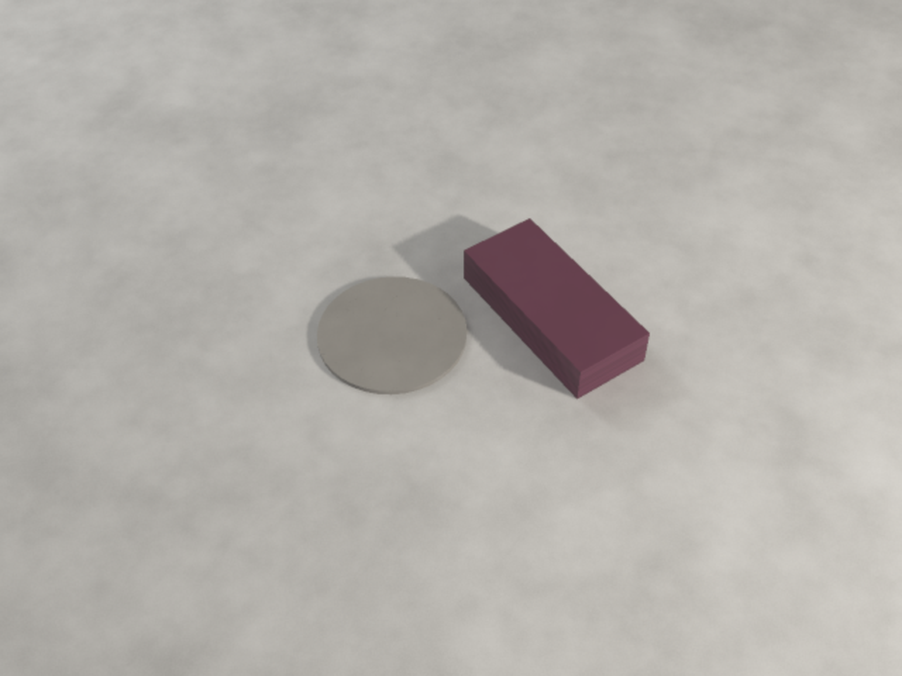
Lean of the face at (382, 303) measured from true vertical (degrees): 90
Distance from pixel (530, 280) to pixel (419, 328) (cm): 8.2
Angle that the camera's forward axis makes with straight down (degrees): 40
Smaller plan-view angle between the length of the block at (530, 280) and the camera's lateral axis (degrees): 56
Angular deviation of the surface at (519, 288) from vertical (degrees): 90
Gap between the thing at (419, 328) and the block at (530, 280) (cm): 1.9
